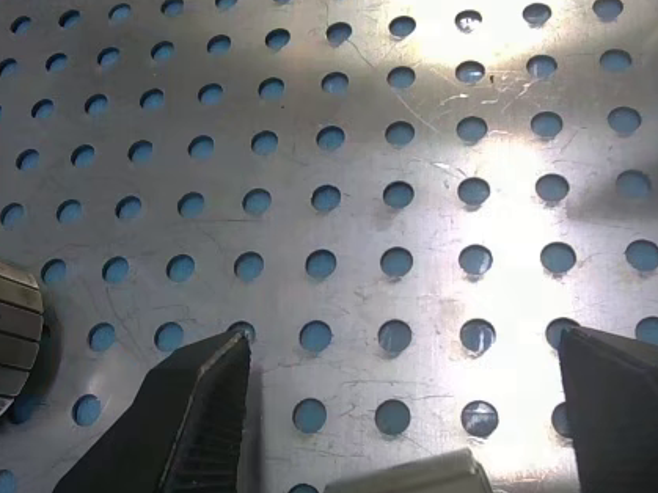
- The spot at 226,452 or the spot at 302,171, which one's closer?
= spot at 226,452
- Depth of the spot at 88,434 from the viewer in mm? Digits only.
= 114
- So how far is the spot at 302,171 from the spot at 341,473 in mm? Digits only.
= 62
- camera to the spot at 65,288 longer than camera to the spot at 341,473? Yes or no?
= Yes
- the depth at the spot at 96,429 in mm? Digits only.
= 114
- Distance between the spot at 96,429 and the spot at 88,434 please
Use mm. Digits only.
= 2
